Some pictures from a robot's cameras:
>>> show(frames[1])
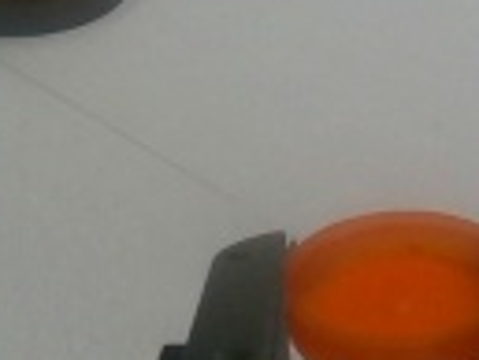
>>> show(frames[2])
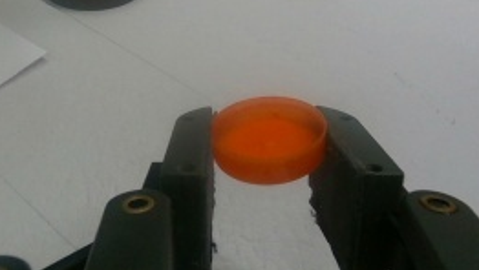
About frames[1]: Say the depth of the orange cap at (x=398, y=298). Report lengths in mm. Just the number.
80
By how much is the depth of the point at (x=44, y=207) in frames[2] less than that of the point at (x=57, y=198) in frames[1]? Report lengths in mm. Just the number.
52
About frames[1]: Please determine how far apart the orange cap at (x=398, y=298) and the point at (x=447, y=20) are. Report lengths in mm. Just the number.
208
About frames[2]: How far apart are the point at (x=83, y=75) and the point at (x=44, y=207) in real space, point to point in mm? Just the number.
77
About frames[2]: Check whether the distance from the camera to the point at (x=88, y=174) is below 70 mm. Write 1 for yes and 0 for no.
0
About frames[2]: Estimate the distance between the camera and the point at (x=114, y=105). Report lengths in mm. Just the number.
191
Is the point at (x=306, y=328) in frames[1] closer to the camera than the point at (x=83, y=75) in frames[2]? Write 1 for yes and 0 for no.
1
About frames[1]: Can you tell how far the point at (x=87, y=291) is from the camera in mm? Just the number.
183
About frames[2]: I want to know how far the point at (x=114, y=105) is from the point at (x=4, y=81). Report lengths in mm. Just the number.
58
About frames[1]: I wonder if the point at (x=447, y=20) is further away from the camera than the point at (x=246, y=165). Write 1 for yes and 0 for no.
1
